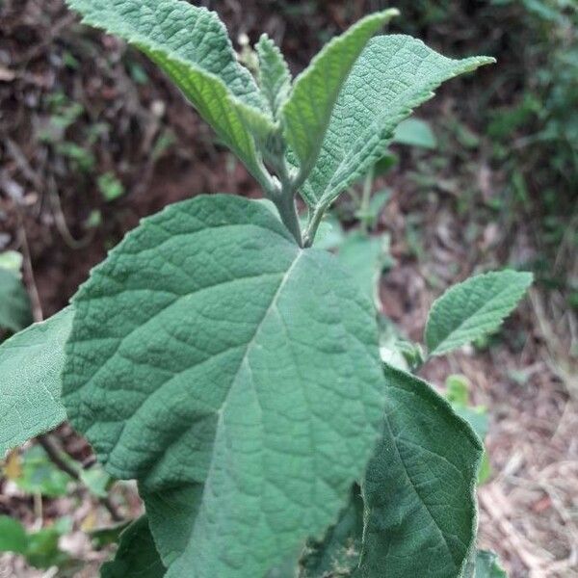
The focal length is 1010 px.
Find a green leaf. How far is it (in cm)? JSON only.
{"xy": [377, 110], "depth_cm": 36.2}
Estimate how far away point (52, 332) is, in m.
0.387
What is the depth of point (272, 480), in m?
0.305
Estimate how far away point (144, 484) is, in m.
0.326
